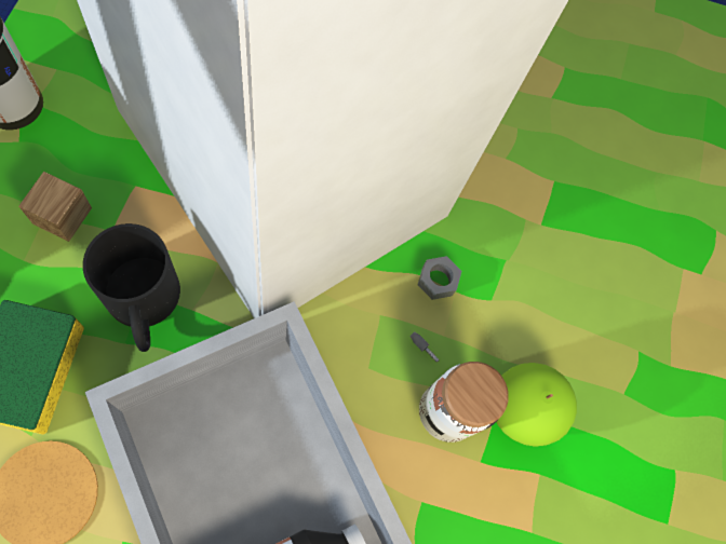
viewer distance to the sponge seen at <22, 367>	0.623 metres
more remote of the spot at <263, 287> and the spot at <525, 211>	the spot at <525, 211>
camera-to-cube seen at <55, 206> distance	0.674 metres
